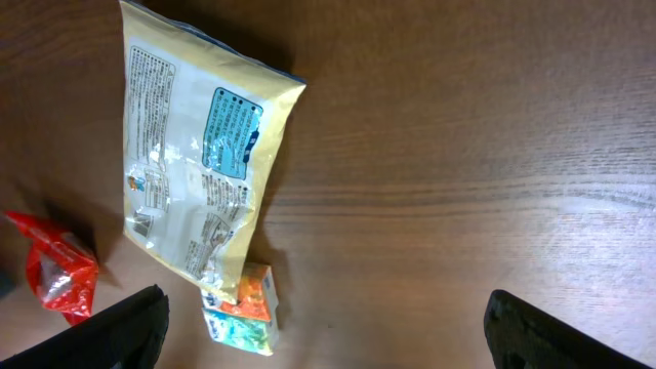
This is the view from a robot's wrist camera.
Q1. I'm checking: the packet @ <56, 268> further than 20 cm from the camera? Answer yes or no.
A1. yes

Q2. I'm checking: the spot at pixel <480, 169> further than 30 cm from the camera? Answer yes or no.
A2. no

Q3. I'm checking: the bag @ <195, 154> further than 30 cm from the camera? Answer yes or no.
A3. no

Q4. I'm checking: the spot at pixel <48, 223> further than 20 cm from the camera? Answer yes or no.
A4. yes

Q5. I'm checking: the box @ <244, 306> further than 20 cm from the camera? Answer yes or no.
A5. yes

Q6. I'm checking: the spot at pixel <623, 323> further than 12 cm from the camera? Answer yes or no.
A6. yes

